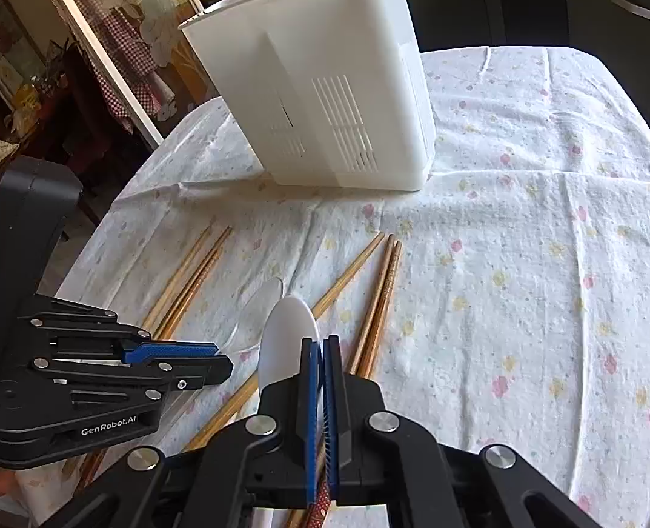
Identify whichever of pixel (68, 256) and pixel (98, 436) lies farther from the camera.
Pixel (68, 256) is farther.
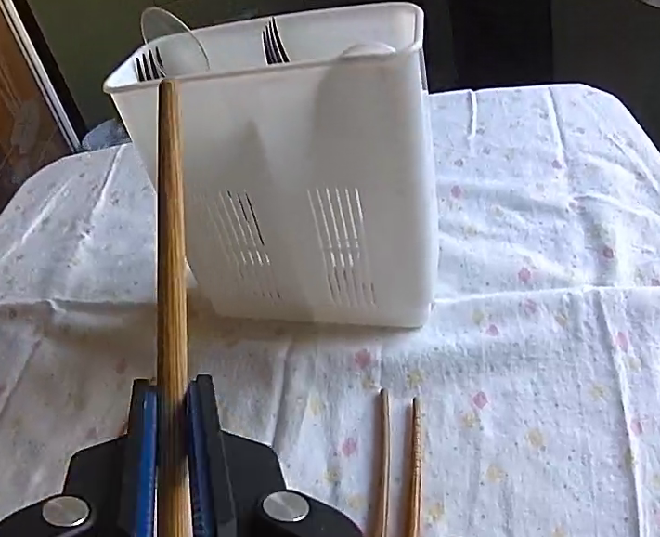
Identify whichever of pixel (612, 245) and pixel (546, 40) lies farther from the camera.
Pixel (546, 40) is farther.
